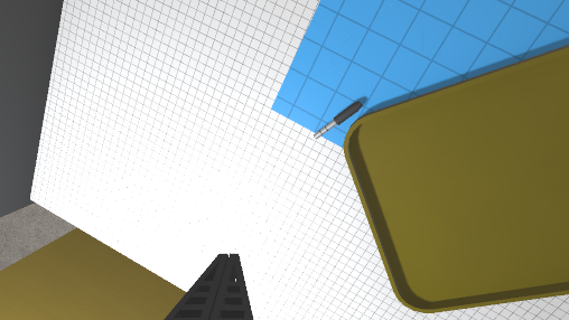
dist the plug @ (339, 119) to the tray @ (512, 179) in meters?
=> 0.184
quick check: the spot at (98, 189) or the plug @ (339, 119) closer to cam?
=> plug @ (339, 119)
depth check: the tray @ (512, 179) vs the spot at (52, 137), which is farther
=> spot at (52, 137)
distance from camera to the spot at (145, 215) in meters?
=> 0.498
Would you say the spot at (44, 87) or the spot at (189, 12) is farther from the camera?
=> spot at (44, 87)
Looking at this photo, what's the depth of the spot at (99, 11) in meters?
=> 0.428
Camera distance of the spot at (238, 148) in meters?
=> 0.430
